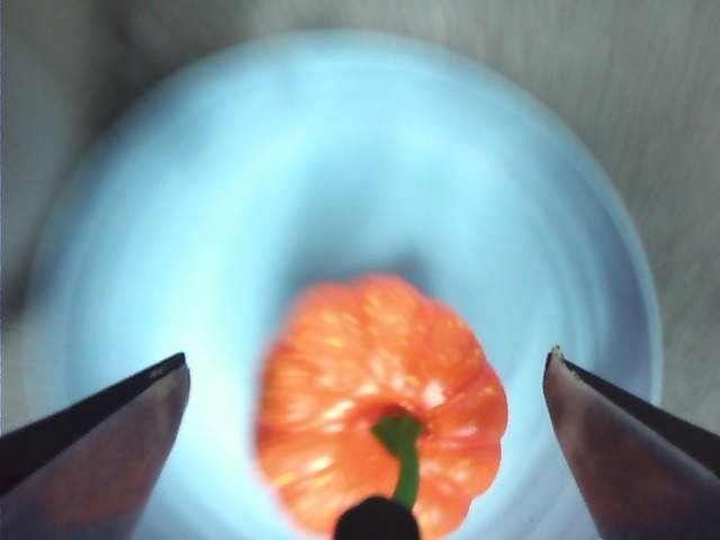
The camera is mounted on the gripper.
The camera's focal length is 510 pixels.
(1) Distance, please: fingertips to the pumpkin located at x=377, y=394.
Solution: 0.8 cm
